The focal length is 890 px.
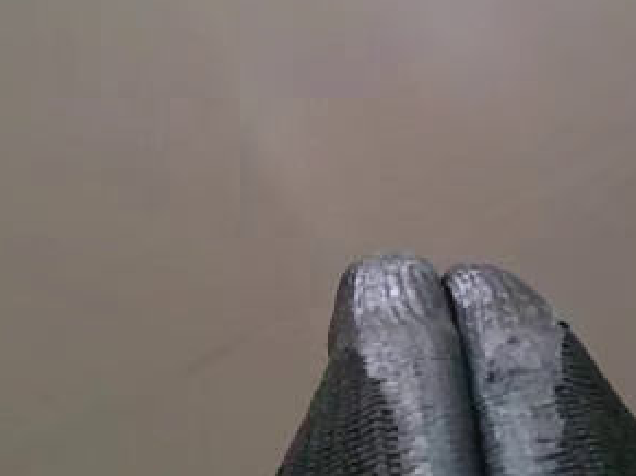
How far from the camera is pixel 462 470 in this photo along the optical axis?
6.3 centimetres

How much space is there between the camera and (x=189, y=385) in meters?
0.350

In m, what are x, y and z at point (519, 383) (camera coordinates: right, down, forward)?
(0.015, 0.011, 0.068)

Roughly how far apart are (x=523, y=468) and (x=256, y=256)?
27.6 centimetres

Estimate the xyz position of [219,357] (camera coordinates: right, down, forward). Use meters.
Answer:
(-0.038, 0.046, 0.348)

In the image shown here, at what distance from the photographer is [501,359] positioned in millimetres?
71

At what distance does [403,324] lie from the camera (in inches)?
2.93

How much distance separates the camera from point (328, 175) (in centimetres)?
32.9

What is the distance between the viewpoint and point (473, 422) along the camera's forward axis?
0.068 m

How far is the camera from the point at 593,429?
0.212 ft

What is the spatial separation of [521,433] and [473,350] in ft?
0.035

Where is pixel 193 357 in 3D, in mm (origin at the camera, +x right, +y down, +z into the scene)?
(-47, 45, 346)

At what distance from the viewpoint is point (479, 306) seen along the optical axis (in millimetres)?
79

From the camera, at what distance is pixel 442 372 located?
0.227 ft
